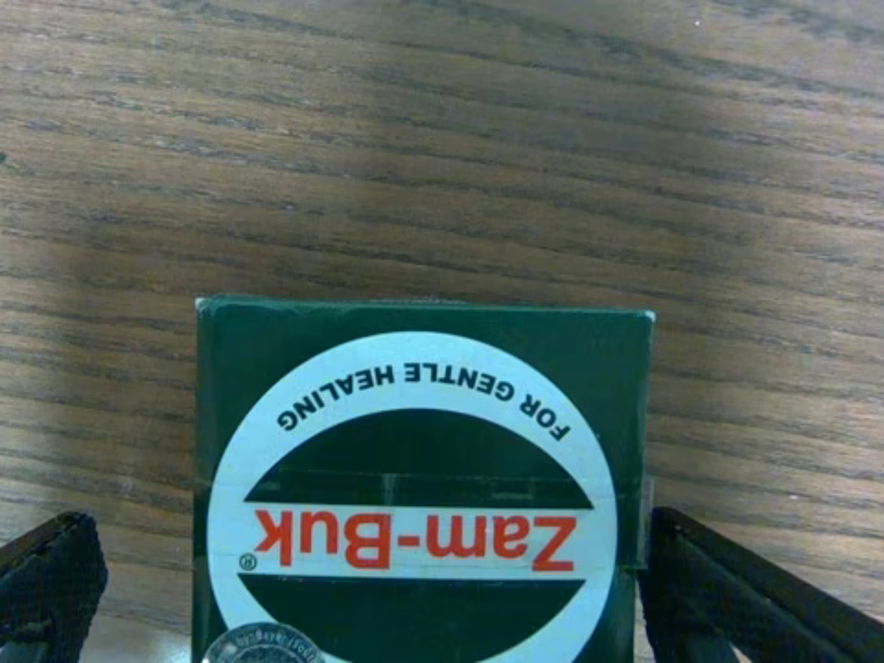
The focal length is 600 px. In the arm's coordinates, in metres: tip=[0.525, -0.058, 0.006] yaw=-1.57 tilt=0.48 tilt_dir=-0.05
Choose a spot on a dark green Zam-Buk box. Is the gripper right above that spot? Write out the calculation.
Dark green Zam-Buk box: at (418, 435)
Going straight down, the gripper lands at: (350, 544)
Gap right in the picture ~ 0.008 m
Gap up in the picture ~ 0.020 m
Picture right, in the arm's axes = (cos(yaw), sin(yaw)) = (cos(-1.57), sin(-1.57)) = (0.001, -1.000)
Picture up, in the arm's axes = (-sin(yaw), cos(yaw)) = (1.000, 0.001)
Move = gap right * picture right + gap up * picture up = 0.008 * (0.001, -1.000) + 0.020 * (1.000, 0.001) = (0.020, -0.008) m
Target = tip + move = (0.525, -0.058) + (0.020, -0.008) = (0.545, -0.066) m
Distance to move = sqrt(0.020**2 + (-0.008)**2) = 0.022 m
Lined up (within 0.02 m)? 0.022 >= 0.02, so no
